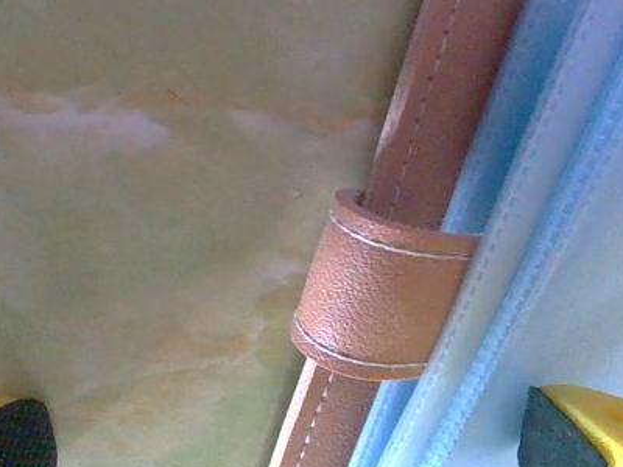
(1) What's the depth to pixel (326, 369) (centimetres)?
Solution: 9.0 centimetres
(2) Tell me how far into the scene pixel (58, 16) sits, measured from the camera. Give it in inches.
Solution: 2.5 inches
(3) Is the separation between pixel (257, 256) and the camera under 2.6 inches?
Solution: no
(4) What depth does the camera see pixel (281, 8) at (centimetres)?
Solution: 6.9 centimetres
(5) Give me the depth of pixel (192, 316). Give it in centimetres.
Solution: 8.3 centimetres
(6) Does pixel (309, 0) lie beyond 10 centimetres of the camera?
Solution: no
